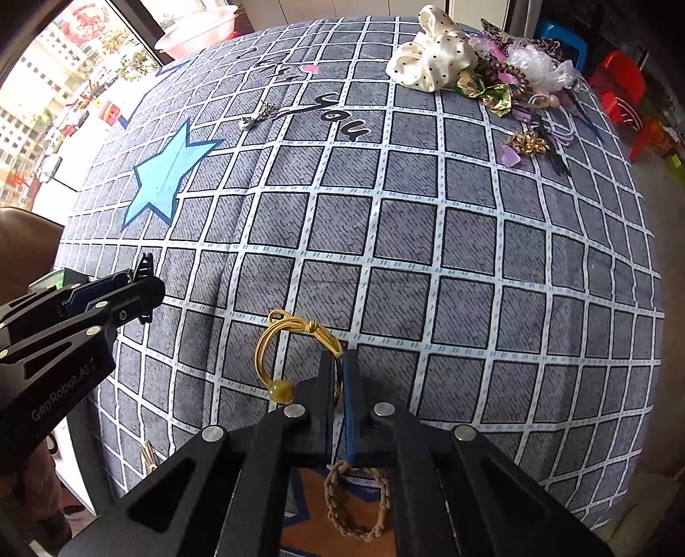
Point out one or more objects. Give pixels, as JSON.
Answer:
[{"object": "yellow cord hair tie", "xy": [273, 338]}, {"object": "braided brown tie", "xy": [357, 501]}]

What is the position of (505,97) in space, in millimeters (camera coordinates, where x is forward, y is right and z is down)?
(137, 140, -161)

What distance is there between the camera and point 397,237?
150mm

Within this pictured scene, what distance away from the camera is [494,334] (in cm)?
13.0

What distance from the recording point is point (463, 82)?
0.478ft

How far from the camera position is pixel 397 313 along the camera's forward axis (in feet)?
0.465

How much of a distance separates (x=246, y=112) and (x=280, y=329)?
201 mm

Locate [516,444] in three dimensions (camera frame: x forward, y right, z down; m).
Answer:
(0.114, 0.112, 0.094)

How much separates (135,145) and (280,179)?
25.5cm

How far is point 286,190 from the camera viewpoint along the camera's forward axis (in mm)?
165

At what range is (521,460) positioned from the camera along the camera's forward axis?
0.110 m

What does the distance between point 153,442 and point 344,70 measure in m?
0.374

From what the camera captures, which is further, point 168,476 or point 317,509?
point 317,509

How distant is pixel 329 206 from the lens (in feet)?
0.522

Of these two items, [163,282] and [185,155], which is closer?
[163,282]

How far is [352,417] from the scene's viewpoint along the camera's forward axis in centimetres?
7.6

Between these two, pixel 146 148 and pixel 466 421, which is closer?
pixel 466 421

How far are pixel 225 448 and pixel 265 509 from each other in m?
0.027
